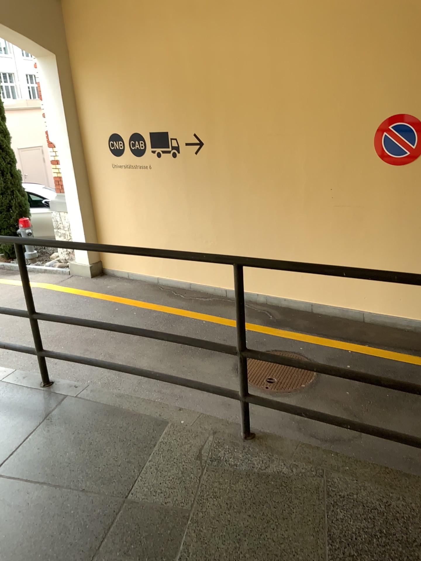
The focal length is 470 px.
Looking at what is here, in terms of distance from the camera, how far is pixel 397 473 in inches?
80.4

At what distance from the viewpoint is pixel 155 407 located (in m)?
2.61

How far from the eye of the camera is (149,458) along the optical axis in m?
2.21

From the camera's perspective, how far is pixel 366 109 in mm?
4871

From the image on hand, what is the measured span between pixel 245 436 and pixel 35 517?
99 centimetres

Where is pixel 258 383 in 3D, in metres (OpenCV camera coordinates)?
(0.46, 1.02, 4.36)

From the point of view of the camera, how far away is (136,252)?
2.26m

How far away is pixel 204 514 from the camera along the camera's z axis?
1.88m

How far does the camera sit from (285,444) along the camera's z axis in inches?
87.8

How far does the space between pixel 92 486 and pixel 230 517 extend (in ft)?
2.07

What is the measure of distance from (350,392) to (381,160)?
2415 mm

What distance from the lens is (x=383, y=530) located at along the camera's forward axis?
5.78 feet

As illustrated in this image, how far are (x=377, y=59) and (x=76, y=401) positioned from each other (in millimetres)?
4190

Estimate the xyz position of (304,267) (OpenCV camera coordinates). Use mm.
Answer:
(412, -30, 2020)

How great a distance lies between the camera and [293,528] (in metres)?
1.80

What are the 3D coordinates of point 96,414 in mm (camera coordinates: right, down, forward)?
(-617, 764, 2547)

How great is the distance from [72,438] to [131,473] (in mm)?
428
